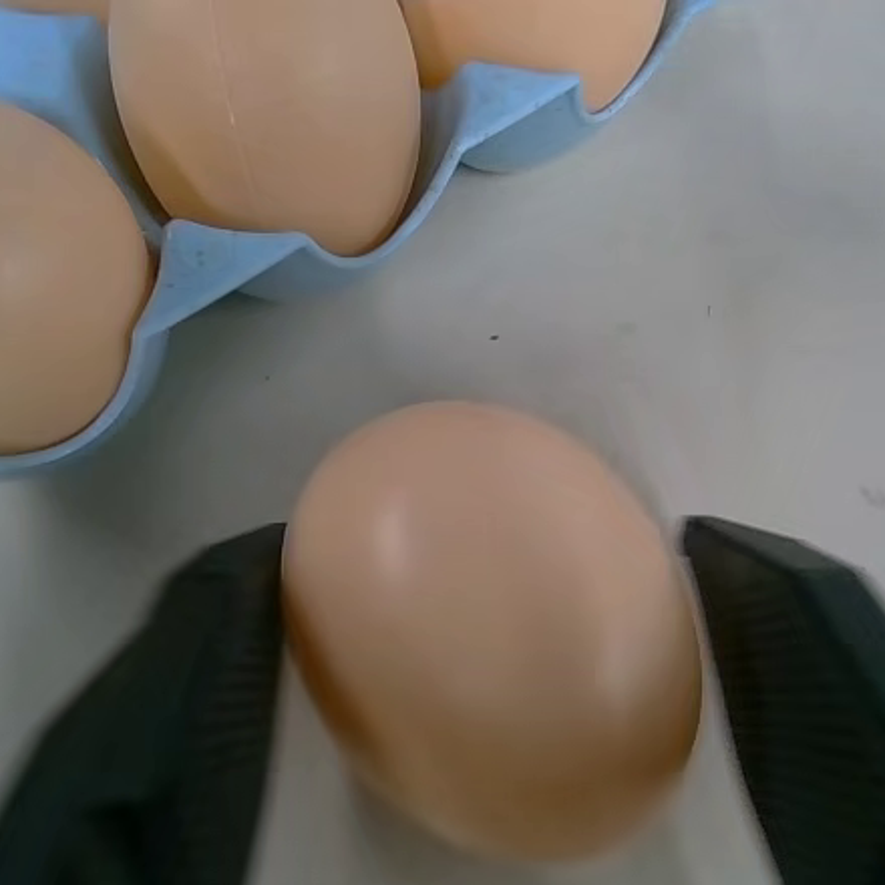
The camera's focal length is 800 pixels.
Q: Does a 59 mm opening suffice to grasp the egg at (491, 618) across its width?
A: Yes
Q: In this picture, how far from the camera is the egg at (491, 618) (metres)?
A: 0.075
